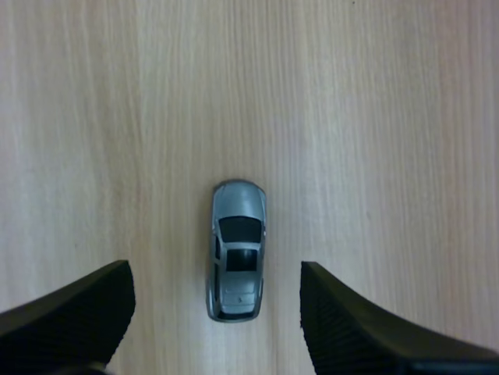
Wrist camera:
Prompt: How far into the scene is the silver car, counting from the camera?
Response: 13.4 cm.

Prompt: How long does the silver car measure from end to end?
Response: It comes to about 6.4 cm.

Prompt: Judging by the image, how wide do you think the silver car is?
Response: 2.4 cm

